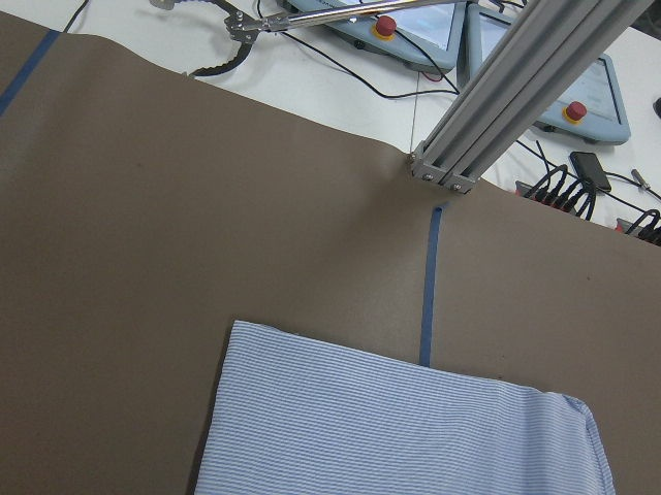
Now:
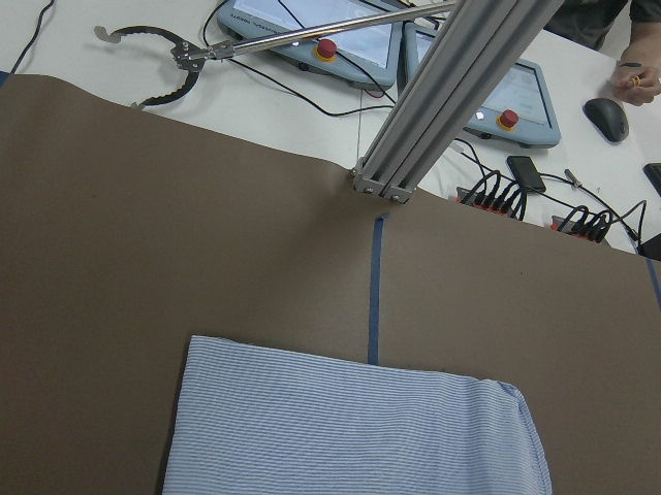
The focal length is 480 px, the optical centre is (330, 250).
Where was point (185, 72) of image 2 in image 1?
[237, 44]
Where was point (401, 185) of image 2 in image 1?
[464, 173]
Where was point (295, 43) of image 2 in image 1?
[353, 19]
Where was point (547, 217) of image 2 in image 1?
[611, 219]
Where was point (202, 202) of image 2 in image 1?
[252, 179]
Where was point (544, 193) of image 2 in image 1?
[610, 193]
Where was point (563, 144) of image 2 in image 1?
[631, 143]
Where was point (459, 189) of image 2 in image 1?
[518, 183]
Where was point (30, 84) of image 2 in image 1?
[82, 44]
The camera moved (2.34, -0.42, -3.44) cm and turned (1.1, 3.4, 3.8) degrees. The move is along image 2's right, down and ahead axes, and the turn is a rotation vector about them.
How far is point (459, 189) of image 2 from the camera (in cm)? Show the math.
Same point in image 1: (518, 183)
Lens distortion: small
With the camera's turn undone = (518, 183) rotated by (-1.1, -3.4, -3.8) degrees = (481, 183)
Shift in x = 481 - 459 = 22 px
Pixels from centre = 481 - 330 = 151 px
Depth = (focal length * move right - pixels from centre * move ahead) / shift = (480 * 2.34 - 151 * (-3.44)) / 22 = (1123.2 - (-519.44)) / 22 = 1642.64 / 22 = 74.7 cm
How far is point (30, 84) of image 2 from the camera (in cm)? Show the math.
Same point in image 1: (82, 44)
Lens distortion: small
With the camera's turn undone = (82, 44) rotated by (-1.1, -3.4, -3.8) degrees = (34, 66)
Shift in y = 66 - 84 = -18 px
Pixels from centre = 66 - 250 = -184 px
Depth = (focal length * move down - pixels from centre * move ahead) / shift = (480 * (-0.42) - (-184) * (-3.44)) / (-18) = (-201.6 - 632.96) / (-18) = -834.56 / (-18) = 46.4 cm
